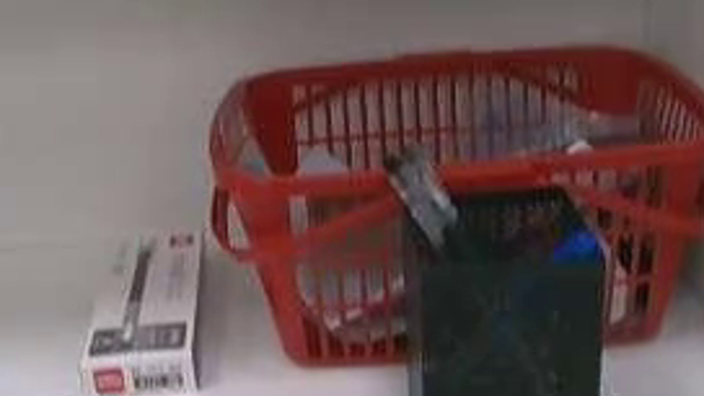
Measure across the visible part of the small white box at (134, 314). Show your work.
True size ~ 5.9 cm
Opposite edges: (92, 314), (198, 316)
Apparent size = sqrt((198 - 92)**2 + (316 - 314)**2) = 106 px
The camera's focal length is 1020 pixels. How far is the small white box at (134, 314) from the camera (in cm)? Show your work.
Depth = focal length * true size / apparent size = 1020 * 5.9 / 106 = 56.8 cm
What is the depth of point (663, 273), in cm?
49.5
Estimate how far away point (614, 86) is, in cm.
60.3
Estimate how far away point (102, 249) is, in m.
0.671
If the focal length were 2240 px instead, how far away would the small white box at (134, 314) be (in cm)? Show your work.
Depth = focal length * true size / apparent size = 2240 * 5.9 / 106 = 124.7 cm
